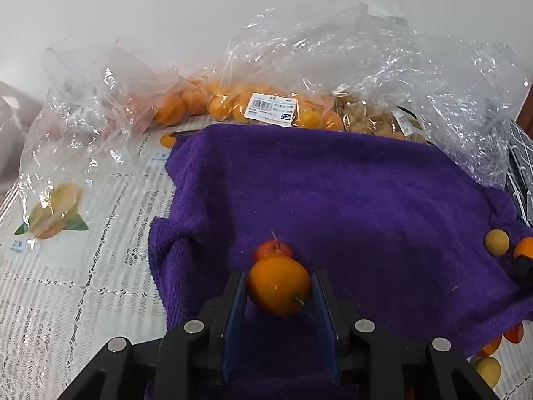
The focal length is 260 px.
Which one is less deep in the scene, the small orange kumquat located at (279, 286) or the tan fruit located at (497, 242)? the small orange kumquat
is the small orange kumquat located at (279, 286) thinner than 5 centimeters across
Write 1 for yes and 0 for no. 1
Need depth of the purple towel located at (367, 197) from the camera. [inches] 8.8 inches
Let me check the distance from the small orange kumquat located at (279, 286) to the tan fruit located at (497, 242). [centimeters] 21.8 centimeters
